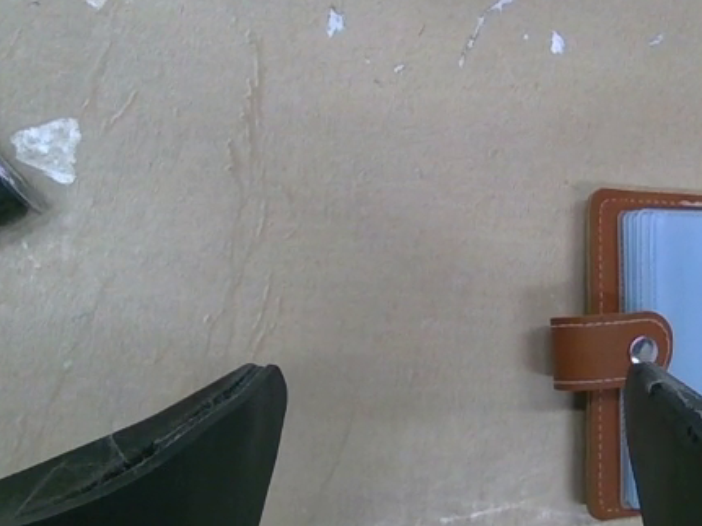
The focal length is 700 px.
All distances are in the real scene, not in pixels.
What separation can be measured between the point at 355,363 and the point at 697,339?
108mm

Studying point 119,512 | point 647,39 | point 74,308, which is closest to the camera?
point 119,512

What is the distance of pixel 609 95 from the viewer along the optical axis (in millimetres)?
220

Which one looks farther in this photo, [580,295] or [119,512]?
[580,295]

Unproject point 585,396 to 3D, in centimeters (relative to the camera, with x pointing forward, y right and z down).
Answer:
(21.6, 7.5, 4.3)

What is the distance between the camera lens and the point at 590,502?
0.21 metres

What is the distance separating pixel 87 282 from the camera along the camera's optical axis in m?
0.20

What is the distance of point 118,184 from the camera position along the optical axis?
20.5cm

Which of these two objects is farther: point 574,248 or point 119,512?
point 574,248

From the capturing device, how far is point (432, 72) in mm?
215

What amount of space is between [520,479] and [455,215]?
85mm

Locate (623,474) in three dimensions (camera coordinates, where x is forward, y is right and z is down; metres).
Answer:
(0.204, 0.084, 0.066)

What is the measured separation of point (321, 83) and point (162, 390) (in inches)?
3.83

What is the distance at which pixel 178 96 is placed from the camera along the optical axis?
20.7 centimetres

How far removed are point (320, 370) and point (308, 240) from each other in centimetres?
3.8

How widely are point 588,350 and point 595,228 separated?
4.0 cm

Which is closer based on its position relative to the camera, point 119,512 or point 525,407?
point 119,512

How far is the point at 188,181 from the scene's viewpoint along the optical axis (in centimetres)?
20.6

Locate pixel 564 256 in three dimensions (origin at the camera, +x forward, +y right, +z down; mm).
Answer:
(217, 68, -2)

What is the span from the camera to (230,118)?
8.19 inches

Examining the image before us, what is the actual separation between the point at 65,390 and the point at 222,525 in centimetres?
9.9

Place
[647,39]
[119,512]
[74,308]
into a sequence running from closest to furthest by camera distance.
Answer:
[119,512] → [74,308] → [647,39]

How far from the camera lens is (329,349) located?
0.21 m
